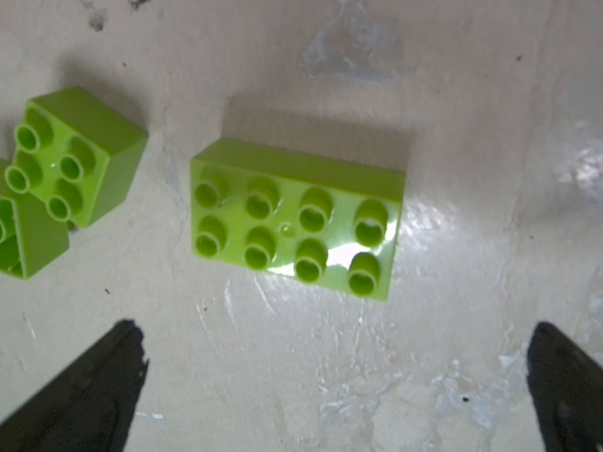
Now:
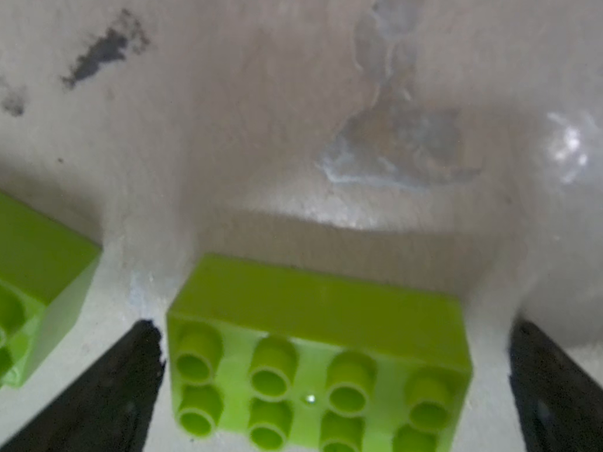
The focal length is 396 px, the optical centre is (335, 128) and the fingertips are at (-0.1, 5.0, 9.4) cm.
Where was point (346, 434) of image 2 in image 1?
[312, 254]
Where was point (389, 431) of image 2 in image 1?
[346, 264]
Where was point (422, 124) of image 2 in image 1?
[374, 30]
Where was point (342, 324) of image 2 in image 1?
[312, 175]
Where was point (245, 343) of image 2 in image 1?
[243, 183]
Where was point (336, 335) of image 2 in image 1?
[306, 177]
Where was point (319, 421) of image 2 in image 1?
[294, 251]
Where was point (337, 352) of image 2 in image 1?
[306, 188]
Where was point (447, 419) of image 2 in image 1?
[382, 238]
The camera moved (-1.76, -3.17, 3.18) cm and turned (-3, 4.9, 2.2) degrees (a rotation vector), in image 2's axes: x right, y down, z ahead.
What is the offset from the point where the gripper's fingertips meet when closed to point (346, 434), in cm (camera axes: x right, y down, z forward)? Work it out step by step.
Same point in image 1: (312, 254)
Lens distortion: small
Corrected for the turn = (312, 254) rotated by (3, -4.9, -2.2) degrees = (283, 234)
Shift in y = 234 − 434 = -200 px
Pixels from centre = 234 − 128 = 106 px
Depth = (focal length × move down − pixels from centre × move ahead) / shift = (396 × (-3.17) − 106 × 3.18) / (-200) = (-1255.32 − 337.08) / (-200) = -1592.4 / (-200) = 8.0 cm
Right of the camera ≈ 0.2 cm
Down from the camera ≈ 5.8 cm
Offset = (right, down, depth) − fingertips = (0.2, 5.8, 8.0) − (-0.1, 5.0, 9.4) = (0.3, 0.8, -1.4) cm
Is that point where the fingertips would close? yes
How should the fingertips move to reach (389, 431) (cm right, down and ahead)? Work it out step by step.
Same point in image 1: (346, 264)
Lens distortion: small
Corrected for the turn = (346, 264) rotated by (3, -4.9, -2.2) degrees = (317, 241)
Shift in y = 241 − 431 = -190 px
Pixels from centre = 241 − 128 = 113 px
Depth = (focal length × move down − pixels from centre × move ahead) / shift = (396 × (-3.17) − 113 × 3.18) / (-190) = (-1255.32 − 359.34) / (-190) = -1614.66 / (-190) = 8.5 cm
Right of the camera ≈ 1.2 cm
Down from the camera ≈ 6.1 cm
Offset = (right, down, depth) − fingertips = (1.2, 6.1, 8.5) − (-0.1, 5.0, 9.4) = (1.3, 1.1, -0.9) cm
Is that point where the fingertips would close? yes
